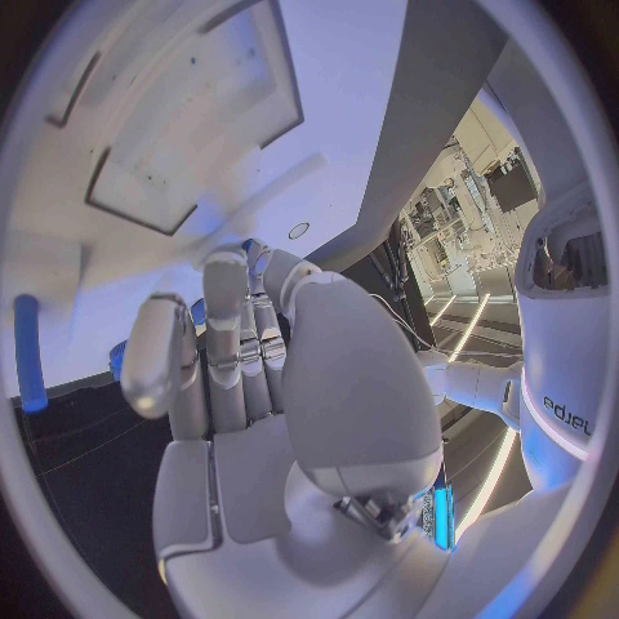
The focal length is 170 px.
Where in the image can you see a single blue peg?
[30,352]

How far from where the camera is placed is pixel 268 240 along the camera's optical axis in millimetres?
147

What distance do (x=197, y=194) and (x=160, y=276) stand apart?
0.250 feet

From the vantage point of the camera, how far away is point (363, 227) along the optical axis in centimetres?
28.9

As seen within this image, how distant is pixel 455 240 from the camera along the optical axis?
260.6cm

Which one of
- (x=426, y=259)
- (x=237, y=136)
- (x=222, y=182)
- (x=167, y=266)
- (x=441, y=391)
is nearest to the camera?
(x=237, y=136)

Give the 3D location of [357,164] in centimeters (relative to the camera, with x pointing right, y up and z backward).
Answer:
(4.4, 9.3, -11.8)

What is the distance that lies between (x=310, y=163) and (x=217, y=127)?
70 mm

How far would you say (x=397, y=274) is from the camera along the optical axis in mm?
641

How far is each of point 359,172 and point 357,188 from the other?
2.6 centimetres

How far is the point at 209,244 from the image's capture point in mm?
105

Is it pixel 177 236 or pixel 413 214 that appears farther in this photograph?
pixel 413 214

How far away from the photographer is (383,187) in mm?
184

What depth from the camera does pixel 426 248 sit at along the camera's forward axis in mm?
3126

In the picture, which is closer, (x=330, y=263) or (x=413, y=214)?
(x=330, y=263)

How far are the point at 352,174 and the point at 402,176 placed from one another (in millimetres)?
109

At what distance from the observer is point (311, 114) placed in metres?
0.063

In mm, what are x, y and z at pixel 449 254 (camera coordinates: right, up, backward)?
(3062, 913, -2822)
